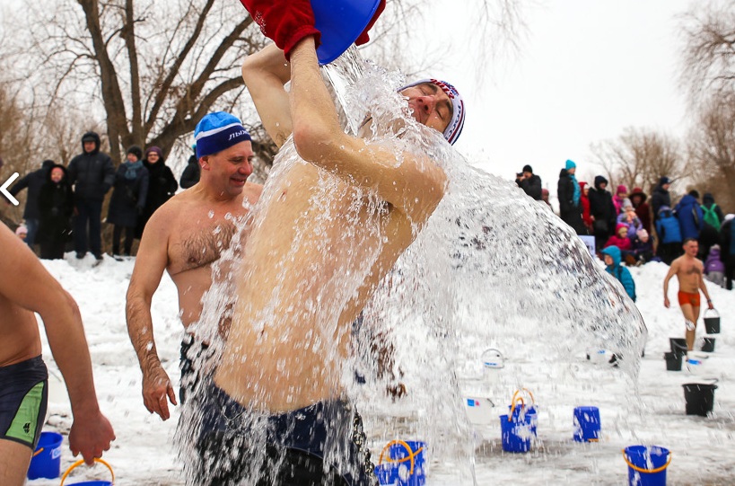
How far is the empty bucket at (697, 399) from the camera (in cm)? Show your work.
Opposite edges: (682, 386), (717, 386)
Physical size: about 29.8 cm
Apparent size = 717 - 682 = 35 px
Focal length: about 680 px
Depth = focal length * physical size / apparent size = 680 * 29.8 / 35 = 579.0 cm
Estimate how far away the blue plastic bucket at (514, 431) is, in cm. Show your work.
Opposite edges: (513, 416), (514, 453)
Physical size: about 25.9 cm
Apparent size = sqrt((514 - 513)^2 + (453 - 416)^2) = 37 px
Depth = focal length * physical size / apparent size = 680 * 25.9 / 37 = 476.0 cm
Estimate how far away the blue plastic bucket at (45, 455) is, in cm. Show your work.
Opposite edges: (47, 431), (43, 478)
Physical size: about 27.9 cm
Apparent size = sqrt((47 - 43)^2 + (478 - 431)^2) = 47 px
Depth = focal length * physical size / apparent size = 680 * 27.9 / 47 = 403.7 cm
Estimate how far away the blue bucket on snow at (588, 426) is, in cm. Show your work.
Opposite edges: (586, 406), (586, 442)
Physical size: about 26.8 cm
Apparent size = 442 - 406 = 36 px
Depth = focal length * physical size / apparent size = 680 * 26.8 / 36 = 506.2 cm
